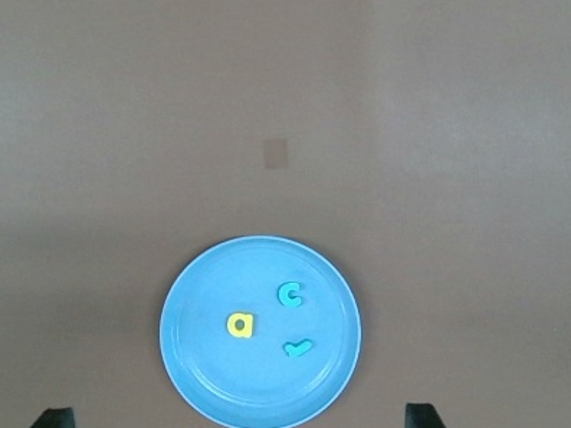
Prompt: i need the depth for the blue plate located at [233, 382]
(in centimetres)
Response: 56.9

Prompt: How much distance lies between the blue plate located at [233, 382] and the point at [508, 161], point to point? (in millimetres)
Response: 359

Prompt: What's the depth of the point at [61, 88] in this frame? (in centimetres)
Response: 54.8

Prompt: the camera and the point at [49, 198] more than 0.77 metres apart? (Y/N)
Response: N

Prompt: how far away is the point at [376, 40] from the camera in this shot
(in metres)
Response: 0.554

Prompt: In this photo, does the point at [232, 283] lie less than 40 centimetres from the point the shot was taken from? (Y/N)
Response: N

